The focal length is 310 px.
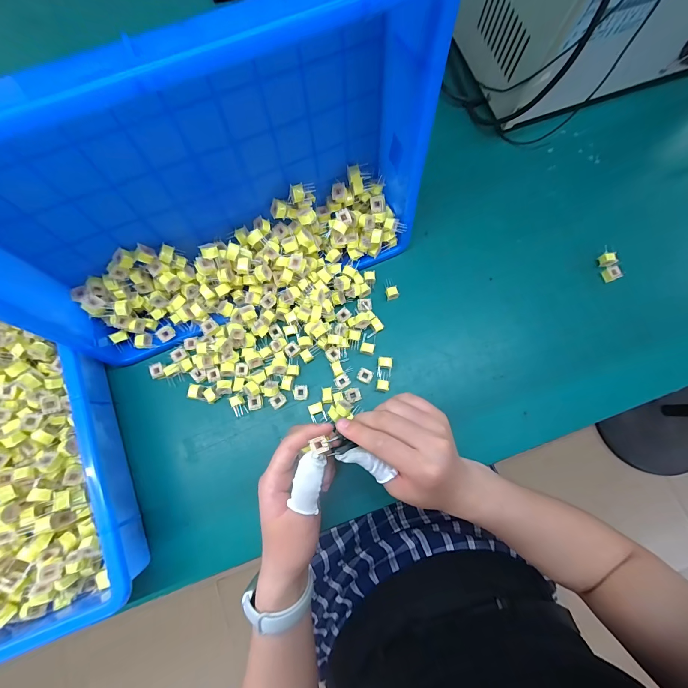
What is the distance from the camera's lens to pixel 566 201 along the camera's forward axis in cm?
41.5

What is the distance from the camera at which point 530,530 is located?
30.4cm

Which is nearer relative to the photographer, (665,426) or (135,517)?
(135,517)

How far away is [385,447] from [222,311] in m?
0.231

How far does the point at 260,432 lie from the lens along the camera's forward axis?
348mm

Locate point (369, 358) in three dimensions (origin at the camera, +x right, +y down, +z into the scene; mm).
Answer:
(29, 17, 364)

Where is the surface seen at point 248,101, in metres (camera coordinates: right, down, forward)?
(-0.072, -0.182, 0.235)

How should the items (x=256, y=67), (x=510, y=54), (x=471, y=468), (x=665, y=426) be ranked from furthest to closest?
(x=665, y=426) → (x=510, y=54) → (x=471, y=468) → (x=256, y=67)

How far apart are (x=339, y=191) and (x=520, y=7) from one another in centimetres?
29.0

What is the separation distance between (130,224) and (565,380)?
49.3 cm

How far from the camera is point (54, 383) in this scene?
316mm

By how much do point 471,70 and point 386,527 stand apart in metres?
0.659

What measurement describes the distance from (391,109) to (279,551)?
0.394 metres

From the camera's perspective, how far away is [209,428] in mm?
350

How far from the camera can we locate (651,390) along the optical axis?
1.269 feet

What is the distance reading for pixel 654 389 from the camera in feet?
1.263

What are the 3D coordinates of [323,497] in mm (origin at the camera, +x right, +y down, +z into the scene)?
(-32, 232, 476)

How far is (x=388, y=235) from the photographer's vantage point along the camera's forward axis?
14.15 inches

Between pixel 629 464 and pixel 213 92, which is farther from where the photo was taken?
pixel 629 464

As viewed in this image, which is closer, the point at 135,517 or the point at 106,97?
the point at 106,97

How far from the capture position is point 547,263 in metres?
0.397

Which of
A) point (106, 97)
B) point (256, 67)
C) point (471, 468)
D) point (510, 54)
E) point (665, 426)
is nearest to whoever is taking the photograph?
point (106, 97)

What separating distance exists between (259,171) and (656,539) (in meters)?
1.553
